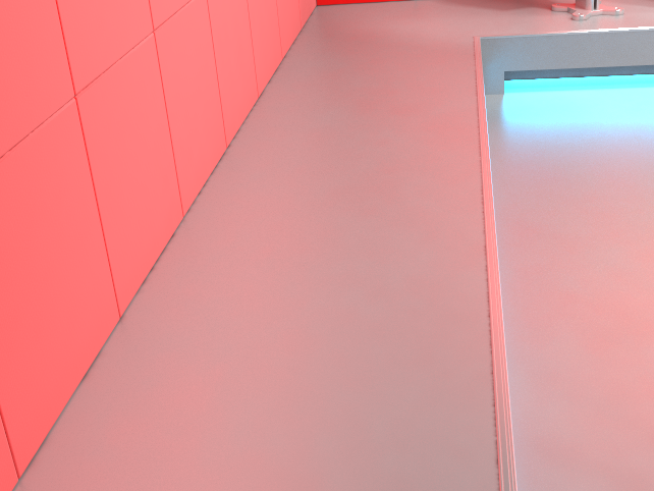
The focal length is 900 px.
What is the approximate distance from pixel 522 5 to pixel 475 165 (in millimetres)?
1948

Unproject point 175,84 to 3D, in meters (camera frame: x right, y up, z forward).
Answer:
(-0.39, 0.42, 2.31)

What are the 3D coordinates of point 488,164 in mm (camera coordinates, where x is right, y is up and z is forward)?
(449, 226, 2528)

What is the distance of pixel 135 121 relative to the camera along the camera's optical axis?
2025 mm

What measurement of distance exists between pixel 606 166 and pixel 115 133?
182 centimetres

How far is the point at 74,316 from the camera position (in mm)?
1704

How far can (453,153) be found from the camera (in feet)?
8.63

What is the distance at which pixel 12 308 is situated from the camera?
1.47 metres

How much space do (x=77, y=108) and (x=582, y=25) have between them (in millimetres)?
2656

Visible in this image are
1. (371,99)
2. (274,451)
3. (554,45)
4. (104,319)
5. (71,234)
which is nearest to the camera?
(274,451)

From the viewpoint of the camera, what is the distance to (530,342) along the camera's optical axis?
219 centimetres

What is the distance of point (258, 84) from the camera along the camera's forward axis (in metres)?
3.25

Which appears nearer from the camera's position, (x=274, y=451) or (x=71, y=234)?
(x=274, y=451)

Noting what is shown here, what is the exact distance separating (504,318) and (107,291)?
3.28 feet

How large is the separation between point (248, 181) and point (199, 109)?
0.25m

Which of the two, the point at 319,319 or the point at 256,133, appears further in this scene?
the point at 256,133

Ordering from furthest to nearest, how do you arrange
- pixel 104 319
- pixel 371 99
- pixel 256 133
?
pixel 371 99 > pixel 256 133 > pixel 104 319

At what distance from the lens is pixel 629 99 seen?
12.0 feet

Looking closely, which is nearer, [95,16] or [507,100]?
[95,16]

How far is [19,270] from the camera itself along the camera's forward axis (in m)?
1.49

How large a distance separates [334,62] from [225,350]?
205 centimetres

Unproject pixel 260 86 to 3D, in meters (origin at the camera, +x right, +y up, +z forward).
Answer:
(-0.24, 0.58, 3.28)

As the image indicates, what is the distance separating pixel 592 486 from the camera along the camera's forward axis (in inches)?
68.7
